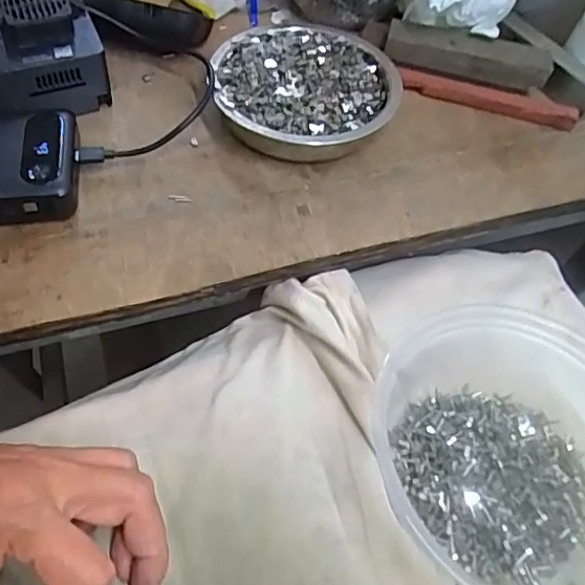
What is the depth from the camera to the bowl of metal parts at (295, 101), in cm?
39.0
